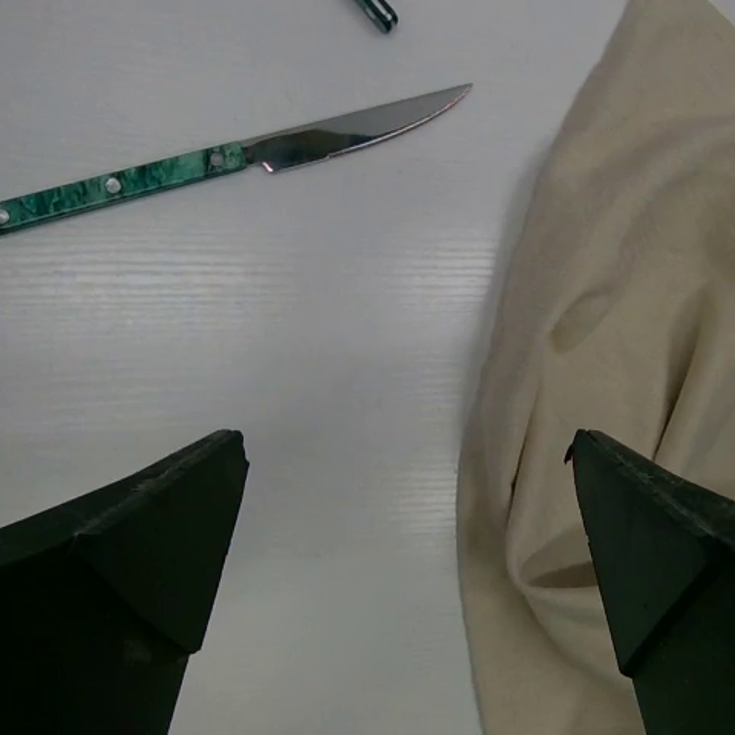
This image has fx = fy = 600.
Query: If a grasp were aimed at the exact centre of this view, on which side of the gripper would the mottled green handle be, right or left?
Result: Left
Query: If you push the mottled green handle sideways from its left side, as seen from the camera, does it move away from the gripper or toward the gripper?
Result: Toward the gripper
